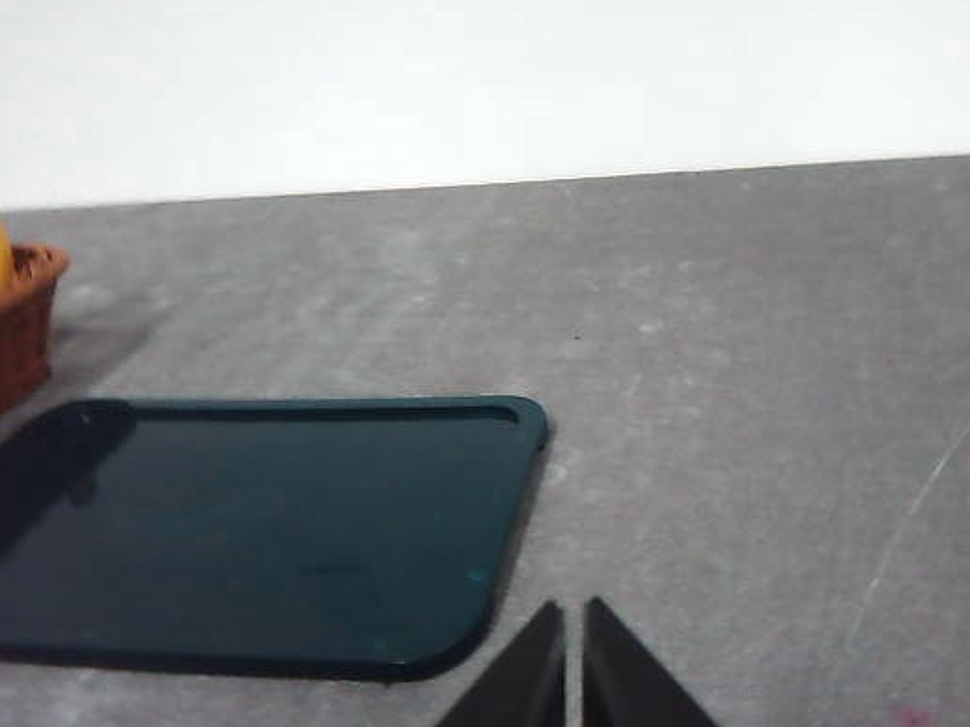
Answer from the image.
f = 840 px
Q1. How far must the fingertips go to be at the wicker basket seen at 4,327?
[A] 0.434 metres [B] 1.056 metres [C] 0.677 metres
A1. A

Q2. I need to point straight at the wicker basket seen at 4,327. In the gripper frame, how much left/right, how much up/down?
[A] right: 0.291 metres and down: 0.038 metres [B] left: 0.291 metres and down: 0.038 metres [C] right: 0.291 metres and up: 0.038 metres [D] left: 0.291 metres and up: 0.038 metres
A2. B

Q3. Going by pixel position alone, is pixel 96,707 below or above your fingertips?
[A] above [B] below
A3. B

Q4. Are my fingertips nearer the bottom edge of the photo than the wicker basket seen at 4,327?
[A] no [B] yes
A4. B

